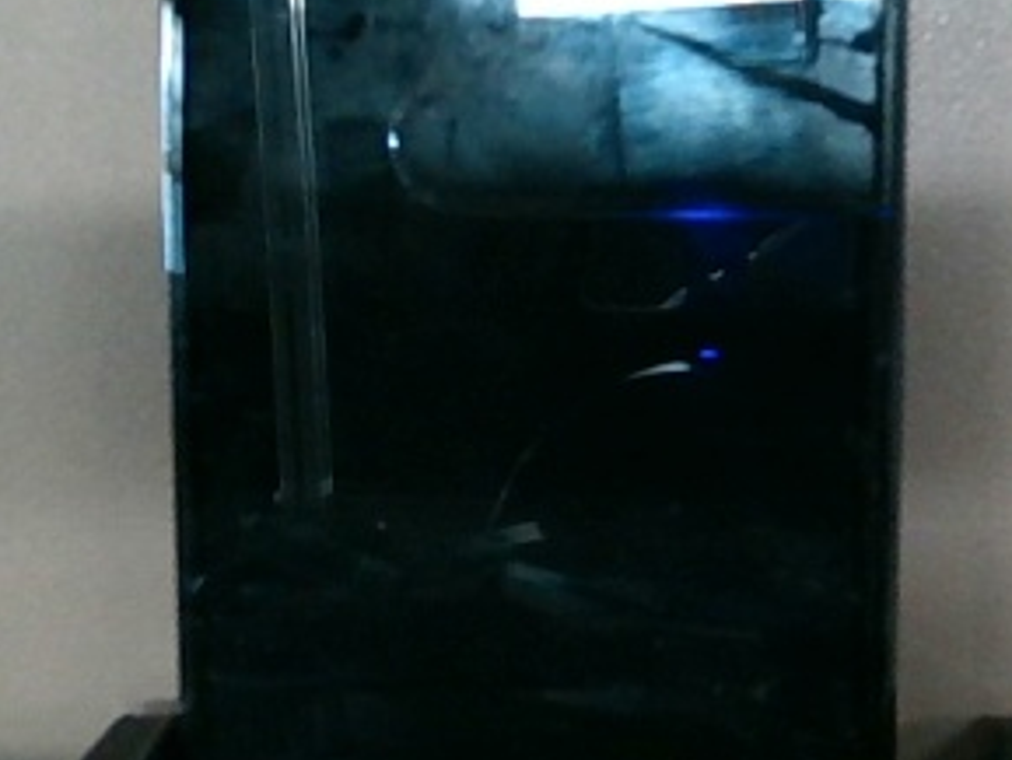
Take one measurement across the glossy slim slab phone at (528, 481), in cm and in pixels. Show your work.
True size ≈ 6.7 cm
Edges: (180, 481), (891, 481)
Apparent size = 891 - 180 = 711 px
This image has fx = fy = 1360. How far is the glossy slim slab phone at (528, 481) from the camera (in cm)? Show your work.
Distance from the camera = focal length × true size / apparent size = 1360 × 6.7 / 711 = 12.8 cm
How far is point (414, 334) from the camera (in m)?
0.126
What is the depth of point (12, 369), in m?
0.141
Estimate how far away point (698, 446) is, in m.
0.127
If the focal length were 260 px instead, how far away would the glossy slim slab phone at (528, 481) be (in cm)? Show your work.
Distance from the camera = focal length × true size / apparent size = 260 × 6.7 / 711 = 2.5 cm
